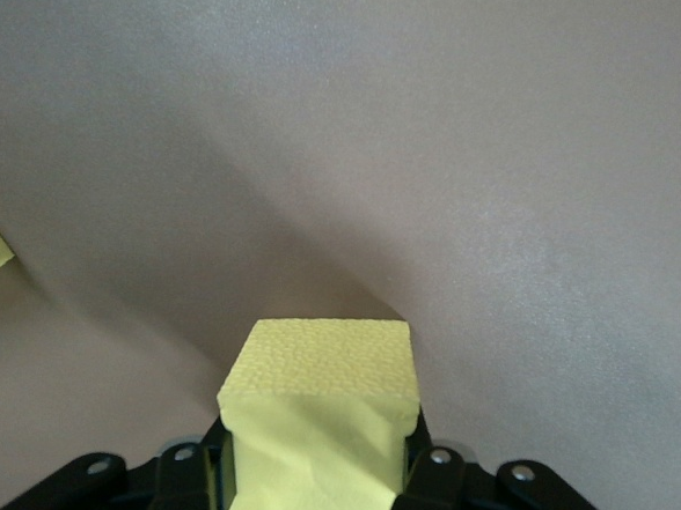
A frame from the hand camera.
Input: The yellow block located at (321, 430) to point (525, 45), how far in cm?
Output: 14.1
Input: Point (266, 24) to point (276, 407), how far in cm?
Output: 12.6
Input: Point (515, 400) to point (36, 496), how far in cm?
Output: 16.2
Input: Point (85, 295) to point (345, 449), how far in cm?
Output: 12.8
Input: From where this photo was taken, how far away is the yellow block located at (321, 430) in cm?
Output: 12.2
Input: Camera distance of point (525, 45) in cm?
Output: 15.2
